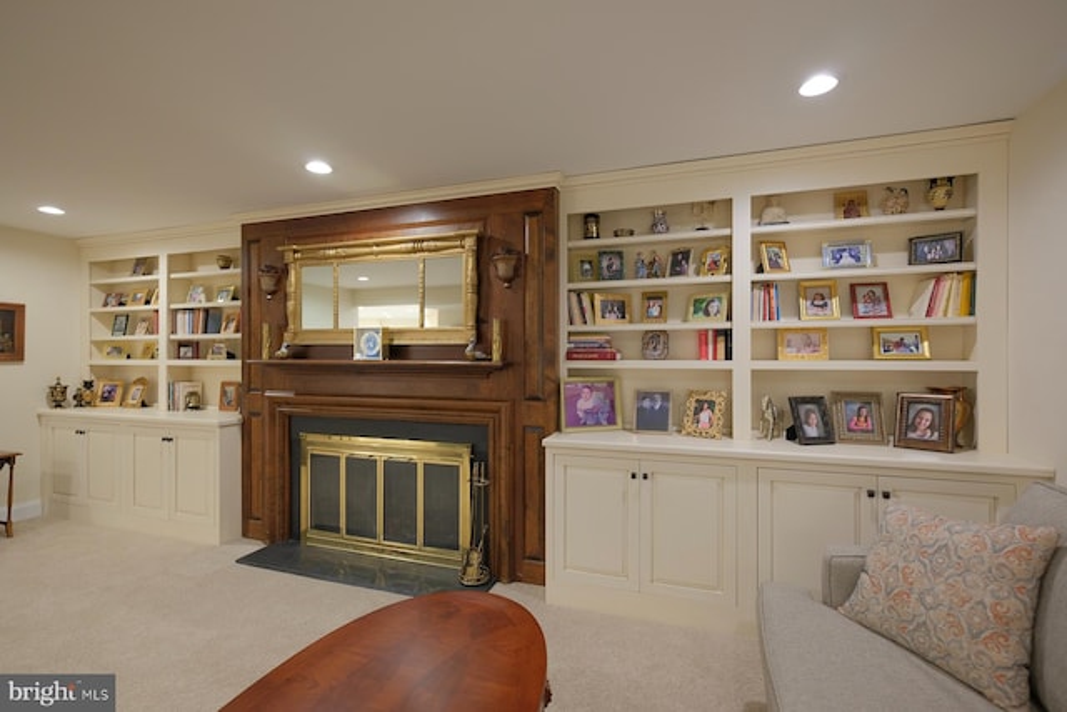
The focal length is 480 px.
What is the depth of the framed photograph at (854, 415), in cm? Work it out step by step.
Opposite edges: (833, 416), (883, 416)
Physical size ≈ 26.8 cm
Size in the image = 883 - 833 = 50 px
Depth = focal length × physical size / size in the image = 480 × 26.8 / 50 = 257.3 cm
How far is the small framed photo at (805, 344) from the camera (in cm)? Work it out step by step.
Opposite edges: (776, 344), (828, 344)
Physical size ≈ 29.8 cm
Size in the image = 828 - 776 = 52 px
Depth = focal length × physical size / size in the image = 480 × 29.8 / 52 = 275.1 cm
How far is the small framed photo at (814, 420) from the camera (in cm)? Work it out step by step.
Opposite edges: (811, 395), (811, 445)
Physical size ≈ 26.6 cm
Size in the image = 445 - 395 = 50 px
Depth = focal length × physical size / size in the image = 480 × 26.6 / 50 = 255.4 cm
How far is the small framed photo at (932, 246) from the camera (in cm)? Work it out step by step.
Opposite edges: (907, 251), (963, 246)
Physical size ≈ 29.5 cm
Size in the image = √((963 - 907)² + (251 - 246)²) = 56 px
Depth = focal length × physical size / size in the image = 480 × 29.5 / 56 = 252.9 cm
